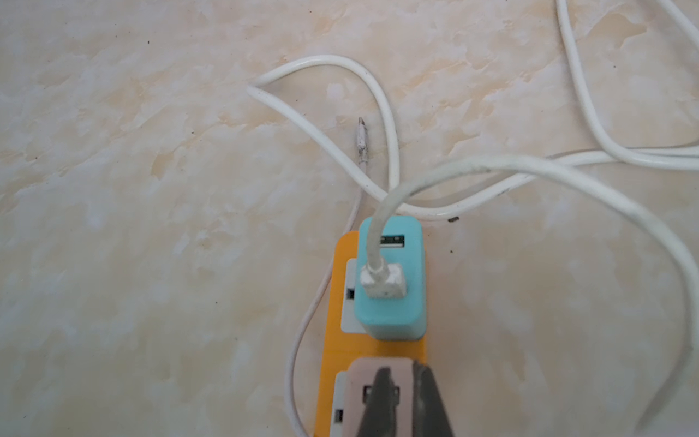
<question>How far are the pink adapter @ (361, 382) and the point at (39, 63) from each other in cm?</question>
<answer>roughly 40.3 cm</answer>
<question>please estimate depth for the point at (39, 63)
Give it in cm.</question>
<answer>About 35.8 cm.</answer>
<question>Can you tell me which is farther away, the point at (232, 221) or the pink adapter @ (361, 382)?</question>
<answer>The point at (232, 221), by depth.</answer>
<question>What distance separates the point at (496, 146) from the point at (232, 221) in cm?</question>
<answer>They're about 18.1 cm apart.</answer>
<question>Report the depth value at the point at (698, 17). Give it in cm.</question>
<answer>Around 22.7 cm.</answer>
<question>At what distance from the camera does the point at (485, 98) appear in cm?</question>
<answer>The camera is 24.5 cm from the point at (485, 98).</answer>
